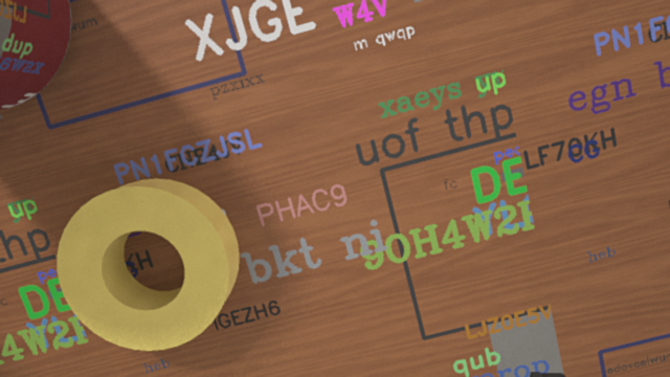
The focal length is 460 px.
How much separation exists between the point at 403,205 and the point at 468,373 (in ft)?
0.27

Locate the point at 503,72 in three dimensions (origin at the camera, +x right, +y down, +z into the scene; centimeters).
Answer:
(6.6, -4.6, 18.3)

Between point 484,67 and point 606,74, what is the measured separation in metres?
0.05

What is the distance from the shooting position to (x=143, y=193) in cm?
17.2

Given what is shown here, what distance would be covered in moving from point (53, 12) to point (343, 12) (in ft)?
0.34

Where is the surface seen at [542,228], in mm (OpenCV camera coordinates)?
(87, 17, 194)

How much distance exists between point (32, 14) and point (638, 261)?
0.818 ft

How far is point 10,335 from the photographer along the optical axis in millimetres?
202

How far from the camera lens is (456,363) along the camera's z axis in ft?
0.67

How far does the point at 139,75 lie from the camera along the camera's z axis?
183mm

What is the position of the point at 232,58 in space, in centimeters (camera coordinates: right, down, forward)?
(-4.0, -5.1, 18.2)

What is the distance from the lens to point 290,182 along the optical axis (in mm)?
190

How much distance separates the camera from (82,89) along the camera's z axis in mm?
184

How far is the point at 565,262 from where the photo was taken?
19.6cm

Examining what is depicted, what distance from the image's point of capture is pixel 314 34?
180 millimetres

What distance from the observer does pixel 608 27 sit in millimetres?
180

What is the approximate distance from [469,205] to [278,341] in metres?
0.10

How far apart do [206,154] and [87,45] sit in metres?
0.06
